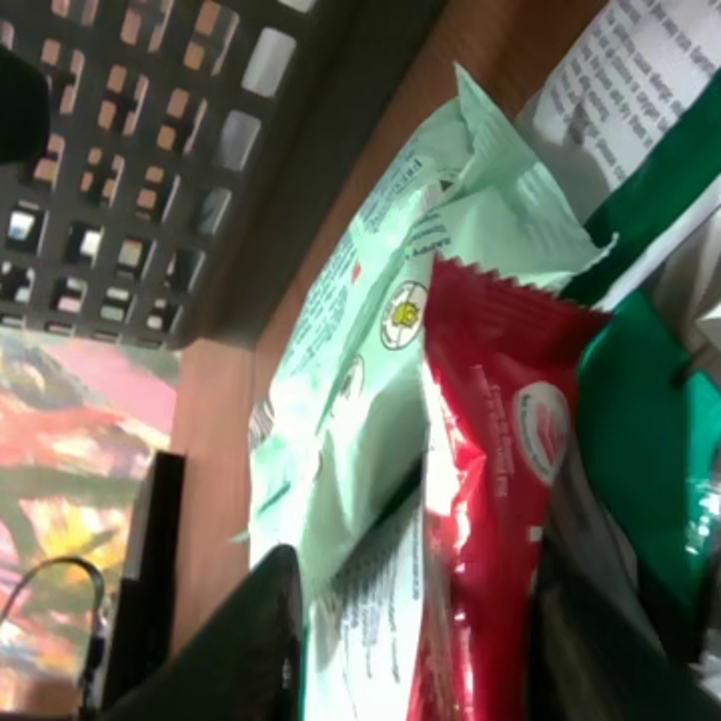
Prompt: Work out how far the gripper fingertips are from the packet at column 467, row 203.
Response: About 7.1 cm.

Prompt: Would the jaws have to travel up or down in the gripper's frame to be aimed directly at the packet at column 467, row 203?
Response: Up.

